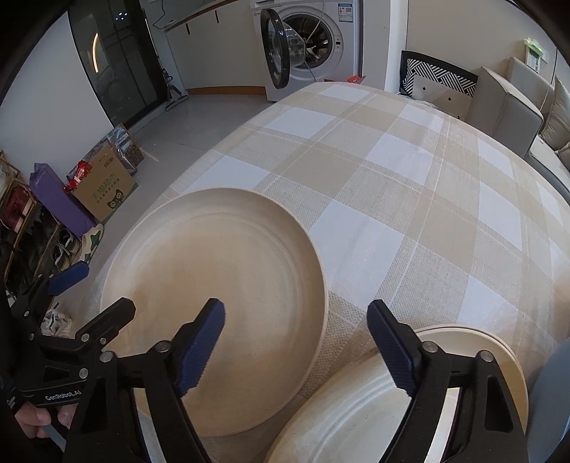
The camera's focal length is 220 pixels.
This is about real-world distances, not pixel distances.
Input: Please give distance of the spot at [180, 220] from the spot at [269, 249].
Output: 9.3 centimetres
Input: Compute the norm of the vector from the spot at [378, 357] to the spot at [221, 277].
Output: 12.8 centimetres
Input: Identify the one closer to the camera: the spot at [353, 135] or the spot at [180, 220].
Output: The spot at [180, 220]
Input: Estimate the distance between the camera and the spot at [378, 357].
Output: 10.3 centimetres
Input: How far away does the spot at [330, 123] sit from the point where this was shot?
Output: 26.7 centimetres
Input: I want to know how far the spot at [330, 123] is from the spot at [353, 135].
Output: 4.3 centimetres
